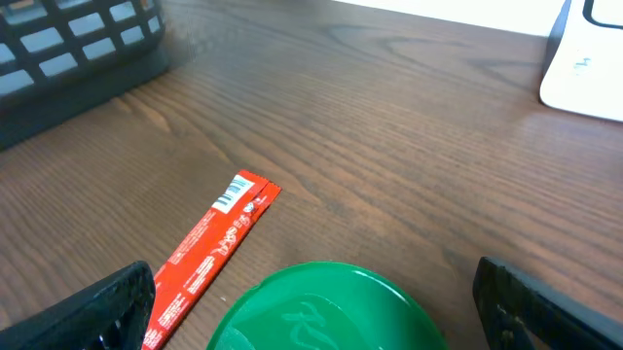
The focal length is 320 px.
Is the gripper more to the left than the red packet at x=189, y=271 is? No
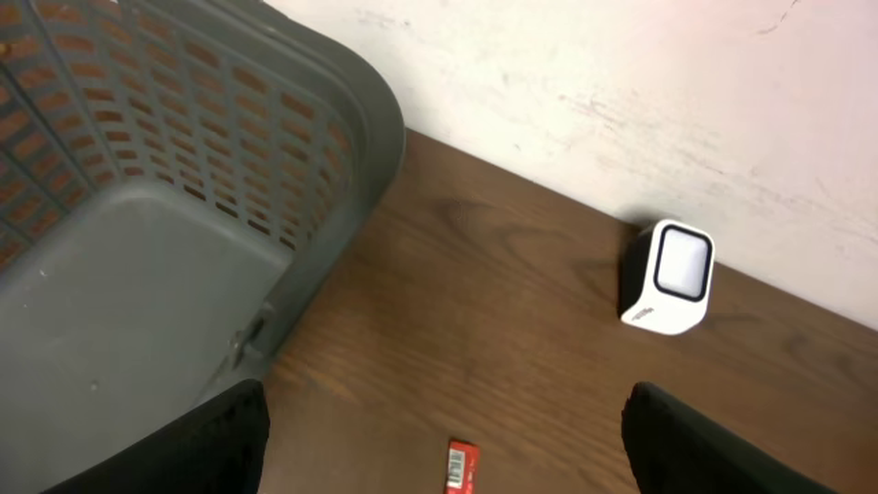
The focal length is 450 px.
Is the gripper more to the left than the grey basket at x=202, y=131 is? No
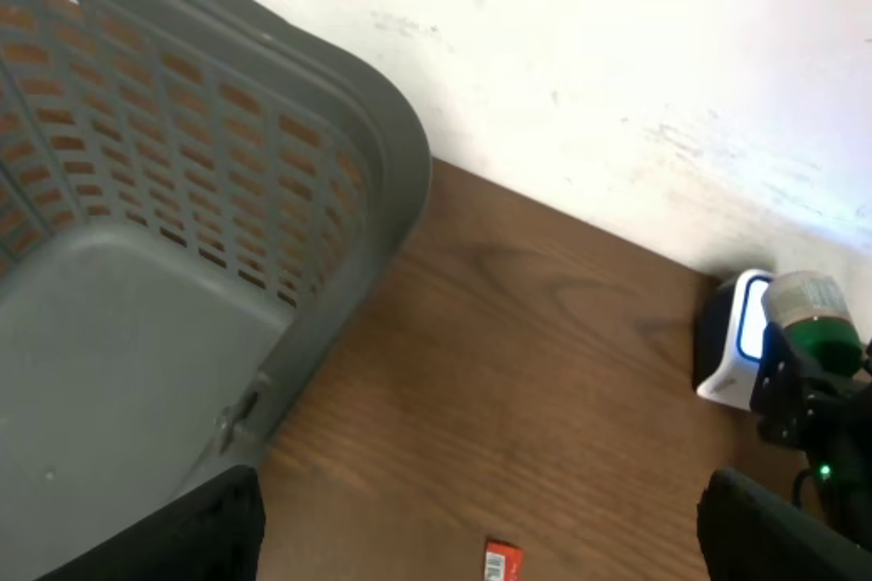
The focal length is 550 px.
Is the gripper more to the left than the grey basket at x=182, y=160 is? No
